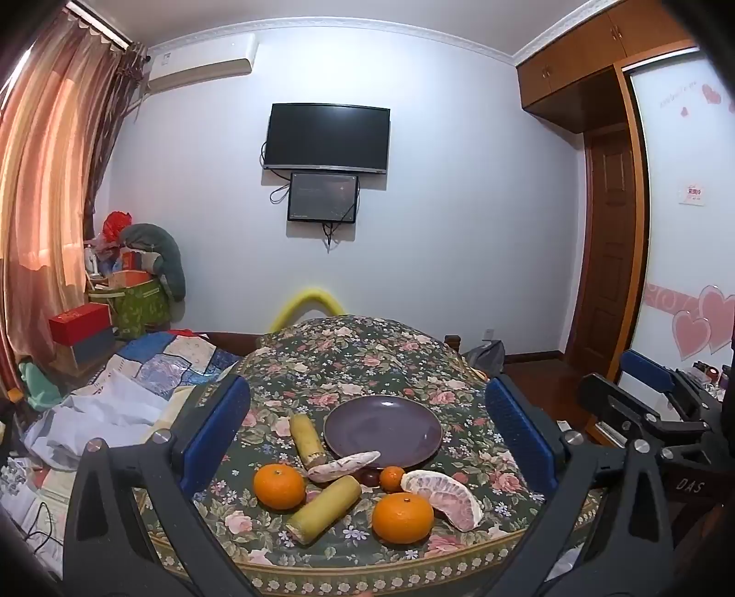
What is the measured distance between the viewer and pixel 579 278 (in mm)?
1877

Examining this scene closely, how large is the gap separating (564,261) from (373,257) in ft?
5.265

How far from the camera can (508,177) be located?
170.3 cm

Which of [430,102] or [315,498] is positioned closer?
[315,498]

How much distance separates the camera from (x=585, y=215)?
69.69 inches

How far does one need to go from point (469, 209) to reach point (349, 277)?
906mm

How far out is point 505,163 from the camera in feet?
5.508

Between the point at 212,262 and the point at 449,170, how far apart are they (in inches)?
63.87

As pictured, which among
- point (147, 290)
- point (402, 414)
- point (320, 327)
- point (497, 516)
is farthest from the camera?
point (147, 290)

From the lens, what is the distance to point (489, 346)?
5.616 ft

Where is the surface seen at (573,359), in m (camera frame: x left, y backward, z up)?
(-1.736, -1.871, -0.535)

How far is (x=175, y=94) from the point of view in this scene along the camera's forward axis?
125.8 cm

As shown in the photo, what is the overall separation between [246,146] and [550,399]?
2.575m

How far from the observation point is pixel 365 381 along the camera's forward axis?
0.635 metres

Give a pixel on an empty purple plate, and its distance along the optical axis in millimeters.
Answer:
(384,430), 444 millimeters

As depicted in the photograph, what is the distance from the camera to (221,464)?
0.297m

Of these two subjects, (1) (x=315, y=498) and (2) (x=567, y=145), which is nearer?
(1) (x=315, y=498)

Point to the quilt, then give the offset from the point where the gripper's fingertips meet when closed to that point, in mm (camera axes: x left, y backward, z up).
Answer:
[368, 354], offset (-1, -639, -125)

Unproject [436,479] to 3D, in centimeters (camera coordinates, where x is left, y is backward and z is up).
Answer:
(-8.3, -28.4, -22.2)
